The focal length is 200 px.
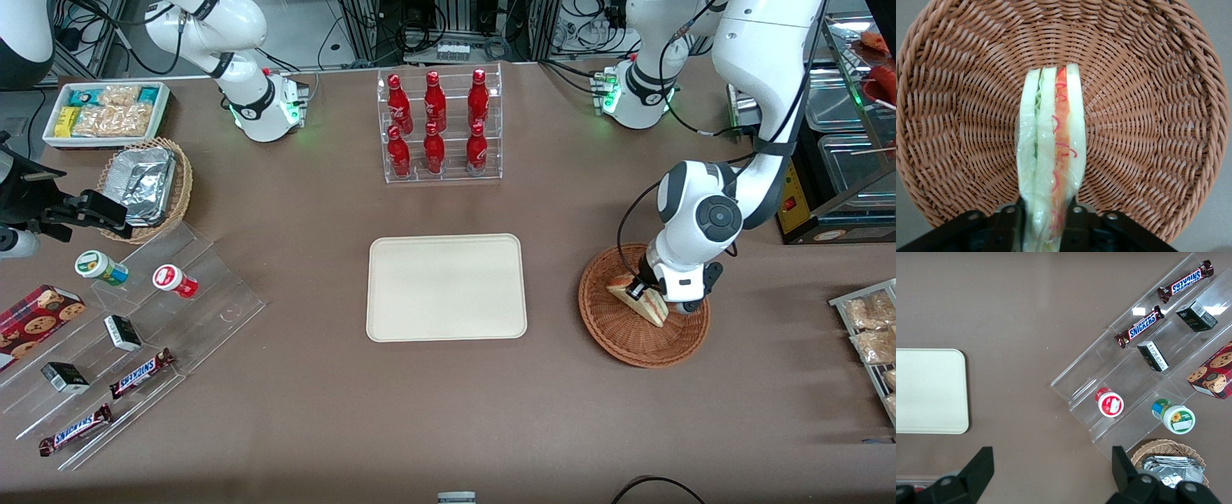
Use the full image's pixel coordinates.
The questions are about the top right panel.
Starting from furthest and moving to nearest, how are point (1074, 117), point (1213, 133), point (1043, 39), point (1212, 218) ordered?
point (1212, 218), point (1043, 39), point (1213, 133), point (1074, 117)

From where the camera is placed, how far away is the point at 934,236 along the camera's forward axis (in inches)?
3.70

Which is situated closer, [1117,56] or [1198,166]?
[1198,166]

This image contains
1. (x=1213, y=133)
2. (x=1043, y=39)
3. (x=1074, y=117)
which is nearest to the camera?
(x=1074, y=117)

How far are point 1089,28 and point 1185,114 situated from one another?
0.405 feet

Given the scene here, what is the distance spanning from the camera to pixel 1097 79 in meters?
0.209

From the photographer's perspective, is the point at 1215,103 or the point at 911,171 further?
the point at 911,171

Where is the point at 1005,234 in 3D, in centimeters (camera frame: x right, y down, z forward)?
(-2.7, 4.7, 9.0)

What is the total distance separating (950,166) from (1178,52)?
246mm

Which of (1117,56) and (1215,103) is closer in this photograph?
(1215,103)

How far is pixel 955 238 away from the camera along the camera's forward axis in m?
0.095

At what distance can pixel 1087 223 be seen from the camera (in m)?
0.105

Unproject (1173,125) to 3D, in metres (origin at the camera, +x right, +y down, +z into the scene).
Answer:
(0.108, -0.003, 0.202)

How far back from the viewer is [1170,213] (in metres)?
0.191

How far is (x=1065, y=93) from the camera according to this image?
156mm

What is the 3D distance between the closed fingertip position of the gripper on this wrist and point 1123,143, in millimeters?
98

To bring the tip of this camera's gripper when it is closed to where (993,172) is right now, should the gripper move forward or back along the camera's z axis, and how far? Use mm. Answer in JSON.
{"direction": "forward", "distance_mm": 62}

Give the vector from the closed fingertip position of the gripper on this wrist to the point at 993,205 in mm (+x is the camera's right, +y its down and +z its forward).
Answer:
(-69, 35, 66)

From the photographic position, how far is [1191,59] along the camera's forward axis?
166 mm

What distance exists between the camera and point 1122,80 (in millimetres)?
207

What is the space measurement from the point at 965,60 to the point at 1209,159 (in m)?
0.242

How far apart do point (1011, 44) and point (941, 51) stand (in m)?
0.063

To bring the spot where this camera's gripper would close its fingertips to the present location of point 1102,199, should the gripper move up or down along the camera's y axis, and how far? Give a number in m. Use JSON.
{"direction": "down", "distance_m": 0.027}

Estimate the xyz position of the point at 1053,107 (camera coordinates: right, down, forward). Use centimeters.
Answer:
(-0.9, -1.6, 15.0)

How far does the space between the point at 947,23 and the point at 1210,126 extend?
0.237 m

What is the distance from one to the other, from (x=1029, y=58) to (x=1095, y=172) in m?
0.140

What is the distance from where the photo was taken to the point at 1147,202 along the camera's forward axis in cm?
21.3
